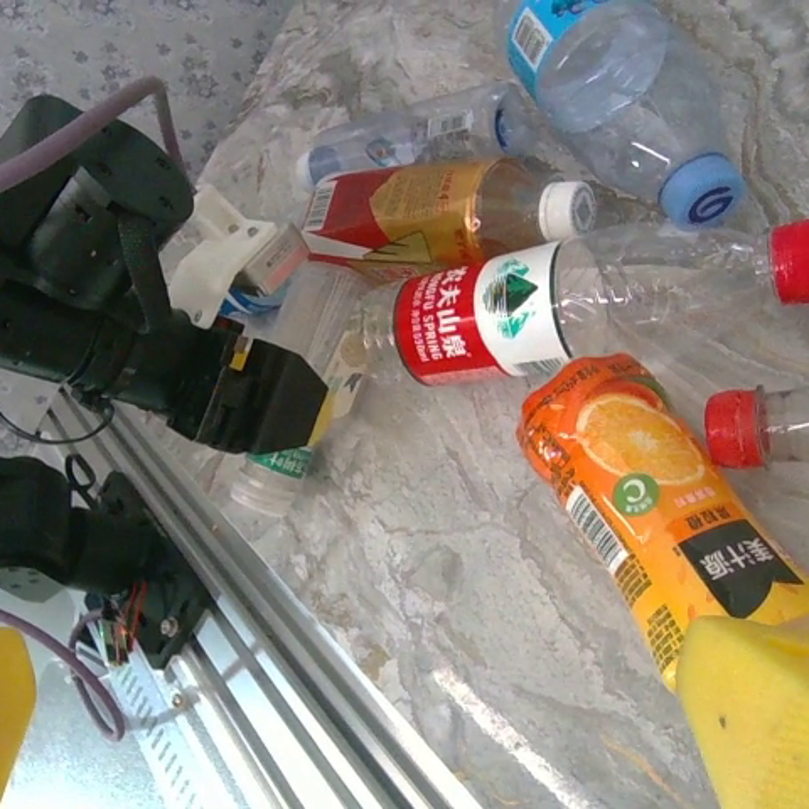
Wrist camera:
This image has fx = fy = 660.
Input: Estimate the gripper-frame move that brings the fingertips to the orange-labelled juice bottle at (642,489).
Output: It's 10.7 centimetres right, 5.9 centimetres down and 13.5 centimetres forward in the gripper's frame.
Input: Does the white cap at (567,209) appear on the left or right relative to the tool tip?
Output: Hmm, right.
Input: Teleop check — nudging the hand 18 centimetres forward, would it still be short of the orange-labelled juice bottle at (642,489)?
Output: No.
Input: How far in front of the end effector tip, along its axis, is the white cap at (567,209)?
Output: Something like 26.4 centimetres.
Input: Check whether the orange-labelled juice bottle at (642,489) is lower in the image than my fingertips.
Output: No.
